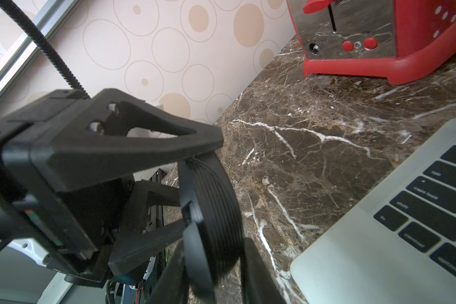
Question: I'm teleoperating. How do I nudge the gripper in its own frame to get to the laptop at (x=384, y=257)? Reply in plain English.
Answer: It needs 14.0 centimeters right, 4.9 centimeters down and 2.8 centimeters forward.

